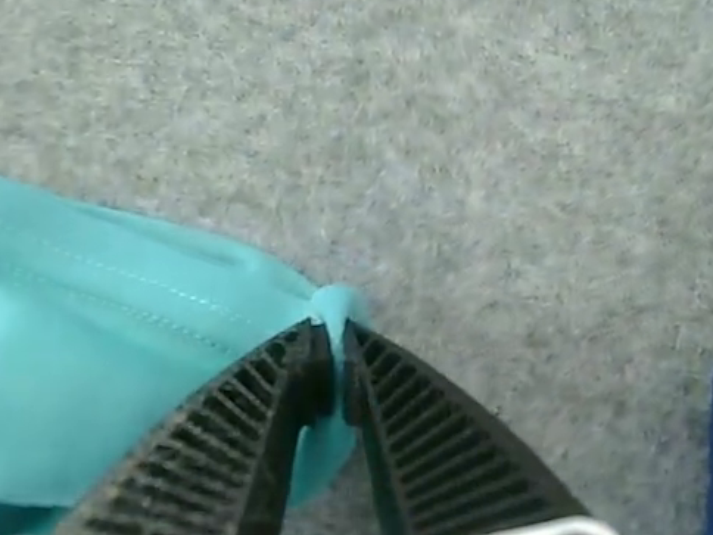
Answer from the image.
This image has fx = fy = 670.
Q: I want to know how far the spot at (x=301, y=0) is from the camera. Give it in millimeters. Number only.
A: 169
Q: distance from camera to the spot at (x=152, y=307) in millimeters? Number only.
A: 141
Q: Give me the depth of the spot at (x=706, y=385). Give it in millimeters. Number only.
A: 147
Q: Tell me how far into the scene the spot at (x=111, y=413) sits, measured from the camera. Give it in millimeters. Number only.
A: 133
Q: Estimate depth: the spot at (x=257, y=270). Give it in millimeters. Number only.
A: 144
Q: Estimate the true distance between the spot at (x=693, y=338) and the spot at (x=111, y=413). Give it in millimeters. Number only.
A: 125
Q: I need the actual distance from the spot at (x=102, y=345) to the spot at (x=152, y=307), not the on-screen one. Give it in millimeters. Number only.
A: 12
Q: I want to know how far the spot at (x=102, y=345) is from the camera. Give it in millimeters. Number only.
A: 138
